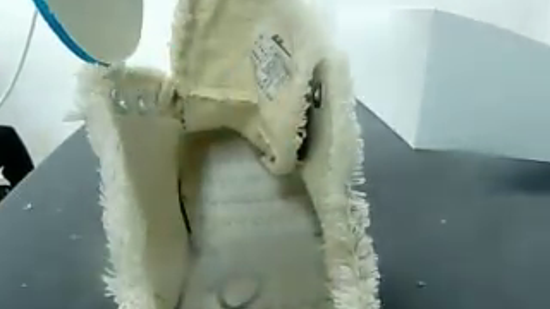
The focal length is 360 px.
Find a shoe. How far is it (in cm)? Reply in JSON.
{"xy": [241, 280], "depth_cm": 14.8}
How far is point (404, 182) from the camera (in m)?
0.267
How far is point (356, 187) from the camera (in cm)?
10.6
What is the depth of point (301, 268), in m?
0.148
